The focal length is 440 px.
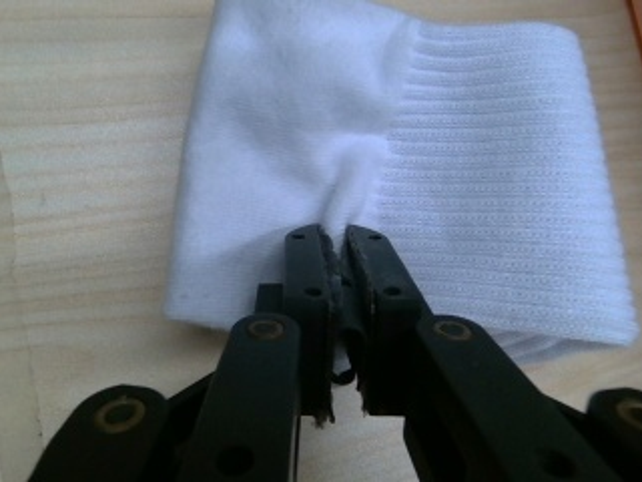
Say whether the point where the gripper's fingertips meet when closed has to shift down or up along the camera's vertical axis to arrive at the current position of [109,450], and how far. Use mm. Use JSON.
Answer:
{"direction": "down", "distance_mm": 18}

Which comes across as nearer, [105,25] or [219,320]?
[219,320]

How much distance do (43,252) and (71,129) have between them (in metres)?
0.033

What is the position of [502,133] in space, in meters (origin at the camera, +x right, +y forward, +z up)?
(0.043, 0.106, 0.025)

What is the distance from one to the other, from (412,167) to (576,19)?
10.0 centimetres

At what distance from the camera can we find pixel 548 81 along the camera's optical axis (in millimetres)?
120

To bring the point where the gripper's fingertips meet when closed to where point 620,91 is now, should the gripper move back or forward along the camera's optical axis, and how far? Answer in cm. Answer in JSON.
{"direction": "forward", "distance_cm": 4.0}

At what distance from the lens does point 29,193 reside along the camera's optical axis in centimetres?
10.6

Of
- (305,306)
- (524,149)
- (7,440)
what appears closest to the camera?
(305,306)

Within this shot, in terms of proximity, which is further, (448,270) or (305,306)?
(448,270)

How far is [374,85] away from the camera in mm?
121

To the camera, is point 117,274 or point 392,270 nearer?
point 392,270

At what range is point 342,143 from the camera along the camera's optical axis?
0.341 ft

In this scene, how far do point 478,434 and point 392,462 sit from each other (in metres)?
0.075

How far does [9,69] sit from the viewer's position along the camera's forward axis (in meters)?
0.108

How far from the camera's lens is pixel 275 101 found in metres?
0.098

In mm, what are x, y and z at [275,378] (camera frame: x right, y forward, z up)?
(-6, 61, -19)

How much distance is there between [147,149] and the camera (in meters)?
0.114

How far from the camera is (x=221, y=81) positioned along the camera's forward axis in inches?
4.27

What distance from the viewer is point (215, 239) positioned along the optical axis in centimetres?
9.4

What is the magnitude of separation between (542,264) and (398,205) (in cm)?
3.4

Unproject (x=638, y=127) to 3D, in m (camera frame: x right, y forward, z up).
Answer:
(0.108, 0.154, 0.039)

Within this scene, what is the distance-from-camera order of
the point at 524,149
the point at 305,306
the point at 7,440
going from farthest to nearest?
the point at 524,149 > the point at 7,440 > the point at 305,306

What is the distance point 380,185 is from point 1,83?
0.332 ft

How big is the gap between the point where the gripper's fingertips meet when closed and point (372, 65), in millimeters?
58

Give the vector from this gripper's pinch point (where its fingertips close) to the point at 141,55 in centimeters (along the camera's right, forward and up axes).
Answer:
(-5.2, 0.3, 5.9)
